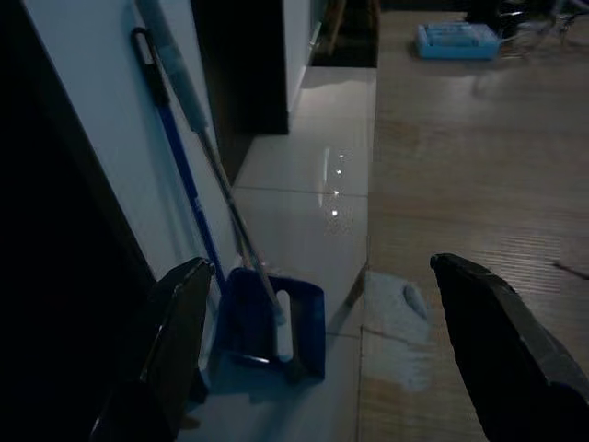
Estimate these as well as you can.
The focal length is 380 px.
(1) Depth to the point at (x=511, y=331), please. Roughly is fine. Answer in a sentence.
Solution: In this image, the depth of the point at (x=511, y=331) is roughly 3 inches.
(2) Depth to the point at (x=421, y=89), please. Roughly is fine. Answer in a sentence.
Solution: In this image, the depth of the point at (x=421, y=89) is roughly 14 inches.
(3) Depth to the point at (x=504, y=218), please. Roughly is fine. Answer in a sentence.
Solution: In this image, the depth of the point at (x=504, y=218) is roughly 8 inches.
(4) Depth to the point at (x=379, y=278), please. Roughly is fine. Answer in a sentence.
Solution: In this image, the depth of the point at (x=379, y=278) is roughly 7 inches.
(5) Depth to the point at (x=88, y=72), please. Roughly is fine. Answer in a sentence.
Solution: In this image, the depth of the point at (x=88, y=72) is roughly 16 inches.
